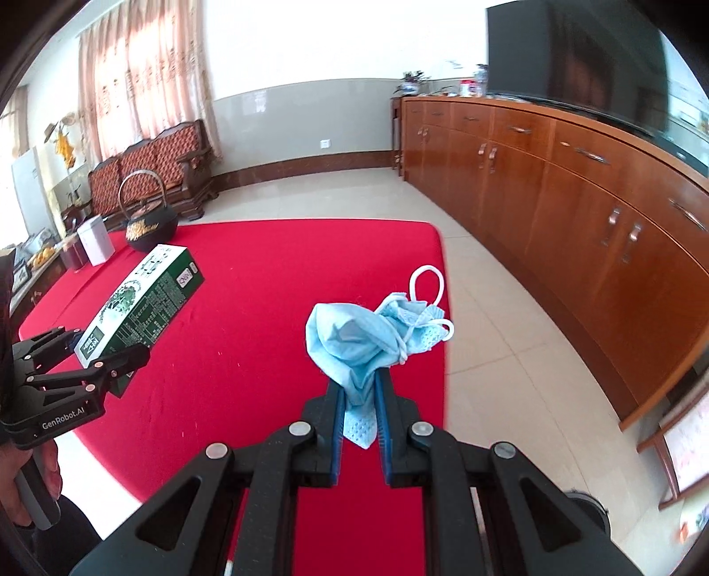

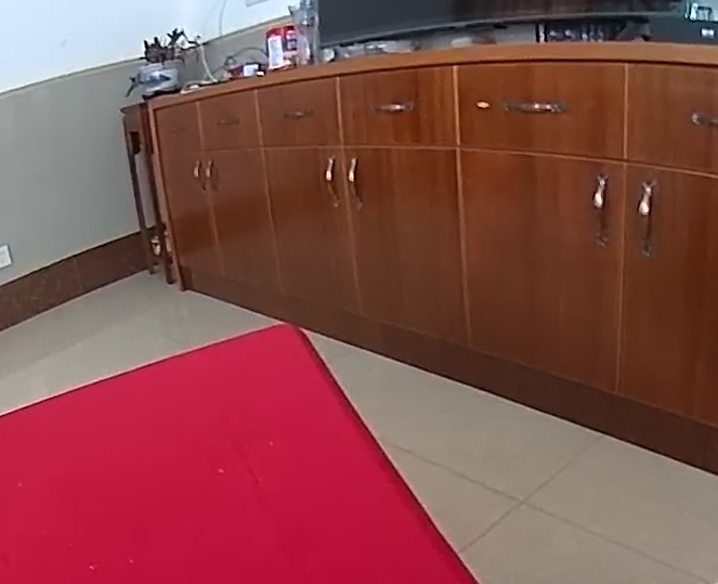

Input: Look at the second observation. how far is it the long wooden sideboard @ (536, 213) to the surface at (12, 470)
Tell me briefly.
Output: About 0.990 meters apart.
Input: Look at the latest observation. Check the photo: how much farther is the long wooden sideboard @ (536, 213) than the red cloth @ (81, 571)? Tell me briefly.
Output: Around 0.818 meters, I think.
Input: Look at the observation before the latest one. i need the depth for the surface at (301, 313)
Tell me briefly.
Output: Close to 0.307 meters.
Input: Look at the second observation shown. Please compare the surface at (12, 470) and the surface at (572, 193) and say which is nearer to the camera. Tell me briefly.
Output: The surface at (12, 470), by the look of it.
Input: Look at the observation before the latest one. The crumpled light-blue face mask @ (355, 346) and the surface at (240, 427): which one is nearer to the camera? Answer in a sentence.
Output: It's the crumpled light-blue face mask @ (355, 346).
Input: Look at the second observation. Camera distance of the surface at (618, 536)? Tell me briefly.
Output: Somewhere near 0.961 meters.
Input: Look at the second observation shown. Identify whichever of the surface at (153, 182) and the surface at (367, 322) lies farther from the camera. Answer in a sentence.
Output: The surface at (153, 182) is further.
